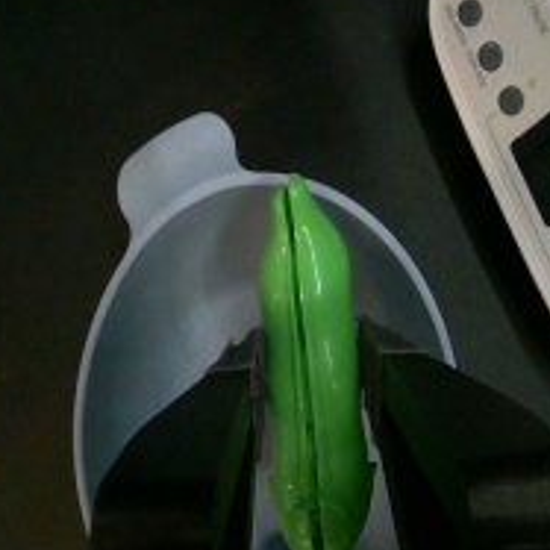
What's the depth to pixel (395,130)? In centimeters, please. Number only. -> 19.3
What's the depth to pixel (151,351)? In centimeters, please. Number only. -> 17.6
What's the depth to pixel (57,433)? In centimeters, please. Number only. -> 19.3
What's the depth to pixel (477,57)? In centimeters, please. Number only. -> 17.0
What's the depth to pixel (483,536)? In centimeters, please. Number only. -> 5.8
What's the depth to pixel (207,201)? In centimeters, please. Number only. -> 15.7
